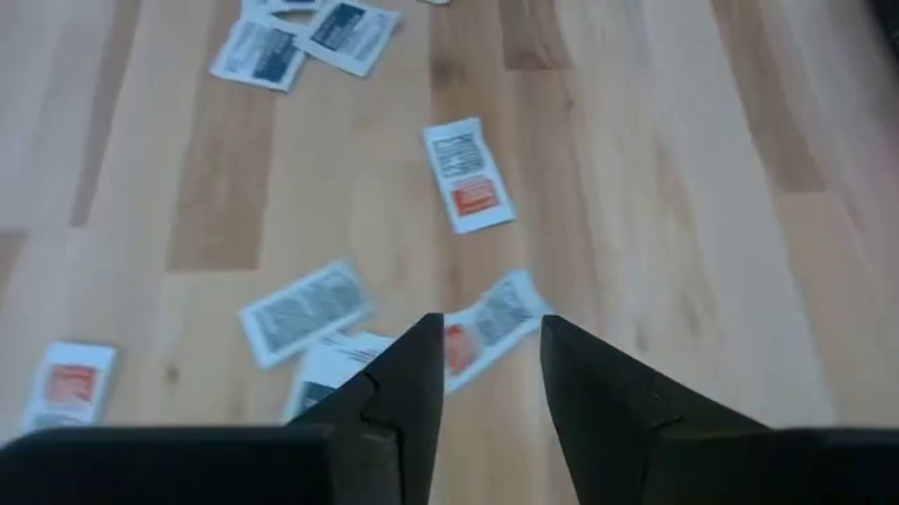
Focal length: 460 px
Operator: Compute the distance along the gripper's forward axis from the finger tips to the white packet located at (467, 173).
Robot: About 142 mm
